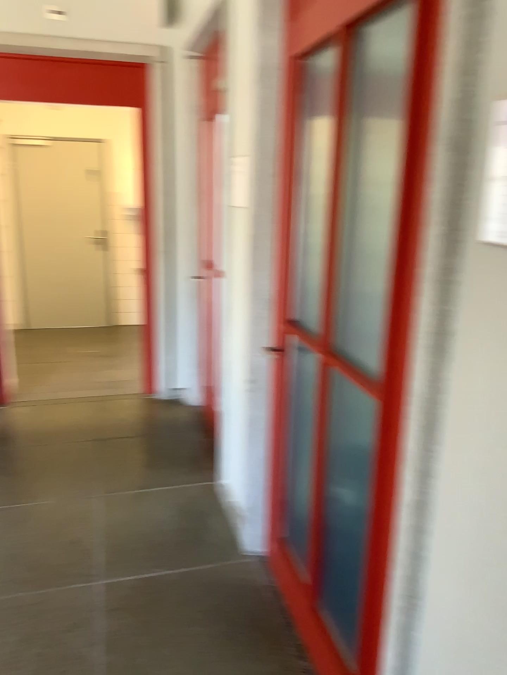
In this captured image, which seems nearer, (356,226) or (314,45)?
(314,45)

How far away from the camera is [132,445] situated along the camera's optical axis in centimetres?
347

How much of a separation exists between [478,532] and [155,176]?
3.48 m

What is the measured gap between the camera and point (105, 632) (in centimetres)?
202

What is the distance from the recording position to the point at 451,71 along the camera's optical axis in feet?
2.88

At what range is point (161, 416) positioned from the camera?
12.9 ft

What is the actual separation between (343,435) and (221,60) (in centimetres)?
197

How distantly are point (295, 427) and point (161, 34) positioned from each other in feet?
9.71

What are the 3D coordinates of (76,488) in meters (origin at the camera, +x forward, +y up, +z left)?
(2.97, -0.84, 0.93)

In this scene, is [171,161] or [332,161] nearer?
[332,161]

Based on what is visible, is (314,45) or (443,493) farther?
(314,45)

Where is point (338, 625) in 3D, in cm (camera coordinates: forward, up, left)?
(163, -86, -25)

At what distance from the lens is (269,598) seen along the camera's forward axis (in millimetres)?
2189

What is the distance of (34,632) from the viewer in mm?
2012

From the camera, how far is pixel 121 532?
8.48 ft

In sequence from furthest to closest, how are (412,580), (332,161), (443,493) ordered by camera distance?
1. (332,161)
2. (412,580)
3. (443,493)

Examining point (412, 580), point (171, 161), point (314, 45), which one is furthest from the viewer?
point (171, 161)

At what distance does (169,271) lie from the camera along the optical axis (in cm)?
412

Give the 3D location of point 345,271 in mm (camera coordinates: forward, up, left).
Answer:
(2664, 278, -444)

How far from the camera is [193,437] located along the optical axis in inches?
142

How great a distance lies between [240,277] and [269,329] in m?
0.29

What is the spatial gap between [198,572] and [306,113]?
6.16ft

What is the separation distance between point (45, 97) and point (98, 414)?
7.07 feet
